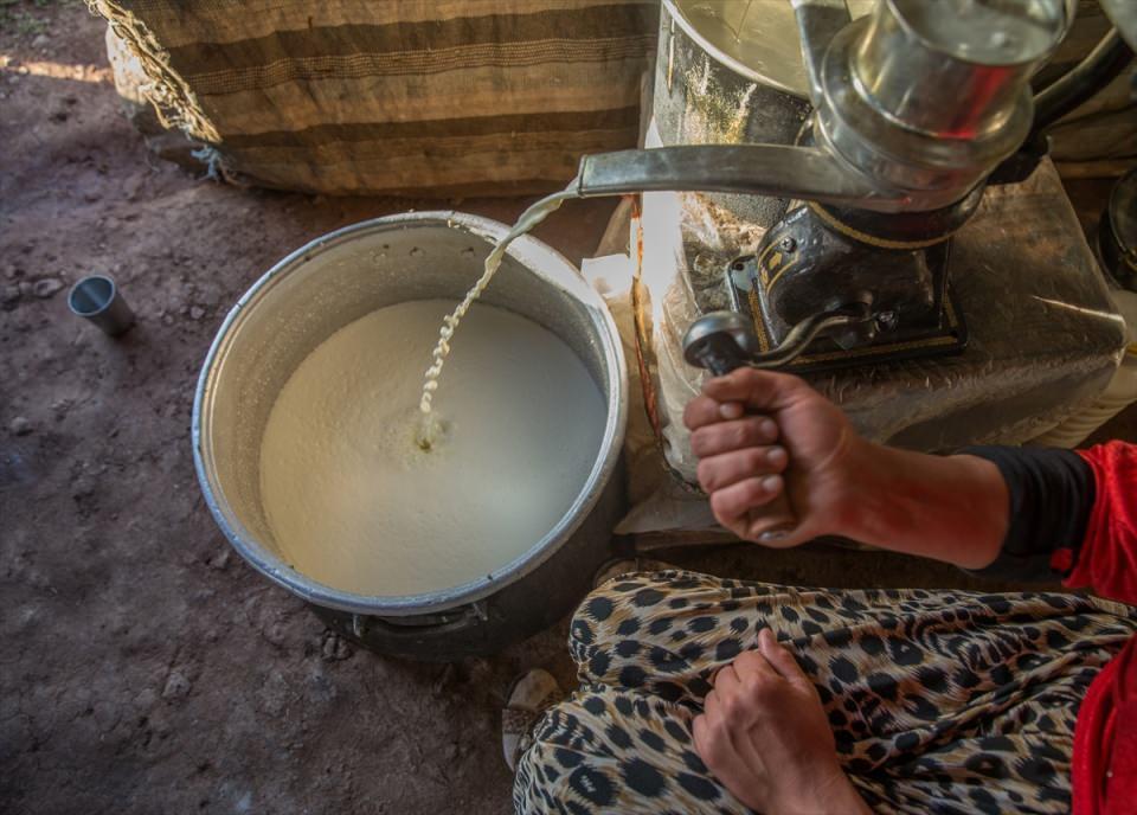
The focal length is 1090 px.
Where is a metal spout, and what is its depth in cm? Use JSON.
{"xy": [733, 173], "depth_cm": 74.7}
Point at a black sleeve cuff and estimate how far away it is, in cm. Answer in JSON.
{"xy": [1039, 508], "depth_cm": 83.5}
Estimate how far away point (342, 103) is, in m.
1.447
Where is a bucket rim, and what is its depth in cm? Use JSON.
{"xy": [475, 586], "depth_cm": 102.1}
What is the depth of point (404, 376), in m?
1.413
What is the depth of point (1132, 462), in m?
0.834
